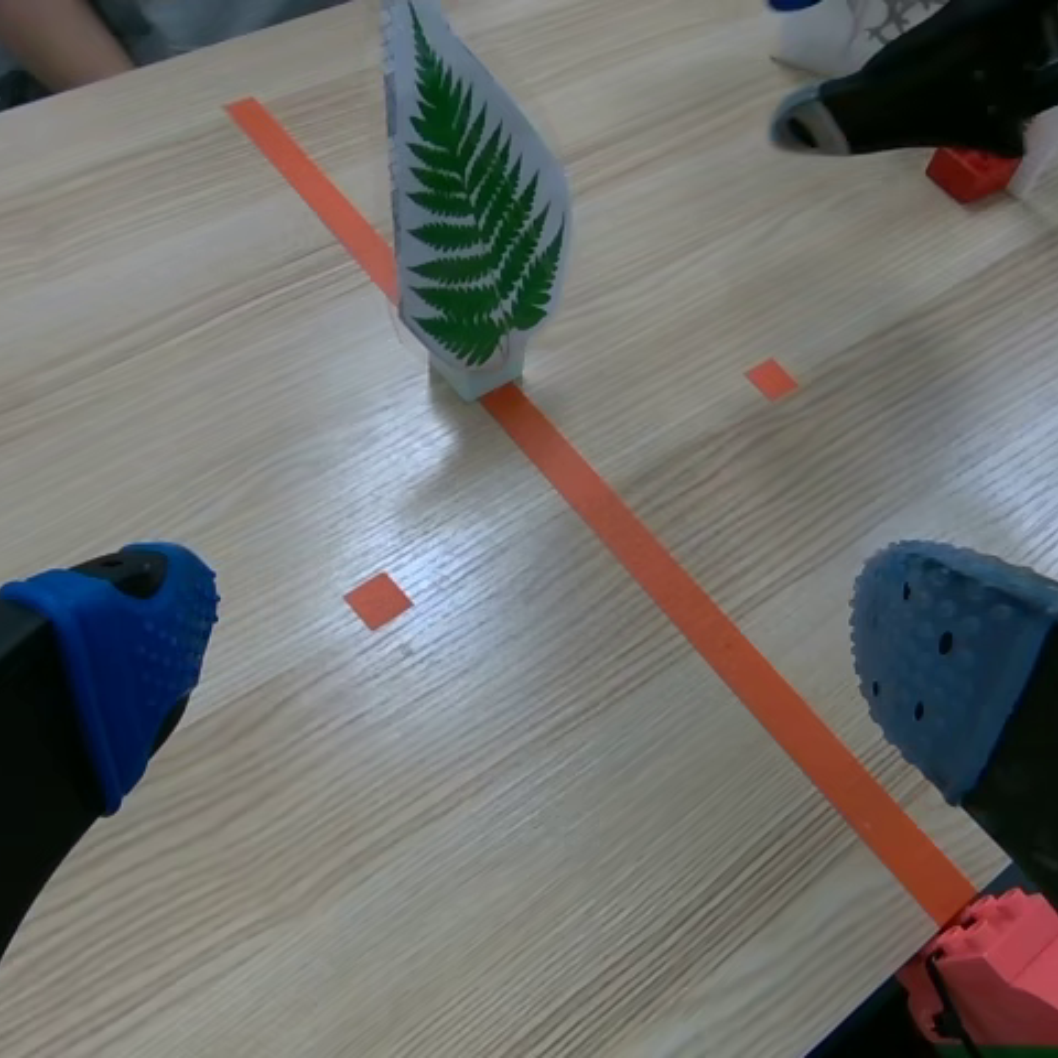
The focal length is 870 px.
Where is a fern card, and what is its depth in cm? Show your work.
Location: (481, 197)
Endpoints: (472, 53), (493, 389)
Apparent size = √((493 - 472)² + (389 - 53)²) = 337 px
Physical size ≈ 13.9 cm
Distance = focal length × physical size / apparent size = 870 × 13.9 / 337 = 35.9 cm
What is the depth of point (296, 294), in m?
0.432
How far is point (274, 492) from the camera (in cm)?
37.1
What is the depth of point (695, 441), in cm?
39.2
